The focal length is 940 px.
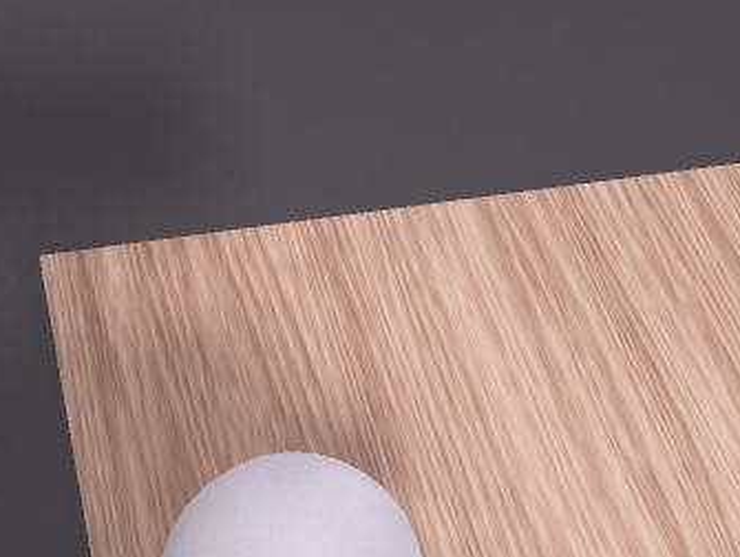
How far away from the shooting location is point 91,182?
0.276 metres

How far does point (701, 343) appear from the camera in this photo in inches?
11.48

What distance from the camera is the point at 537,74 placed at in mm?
340

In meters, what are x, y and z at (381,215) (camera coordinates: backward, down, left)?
(-0.291, -0.019, -0.003)

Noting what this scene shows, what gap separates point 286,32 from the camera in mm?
324

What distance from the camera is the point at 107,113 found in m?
0.290

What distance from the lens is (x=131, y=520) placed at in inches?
8.91

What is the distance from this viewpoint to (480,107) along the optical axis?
12.81 inches

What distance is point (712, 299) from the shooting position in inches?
11.89

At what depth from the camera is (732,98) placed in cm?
35.7
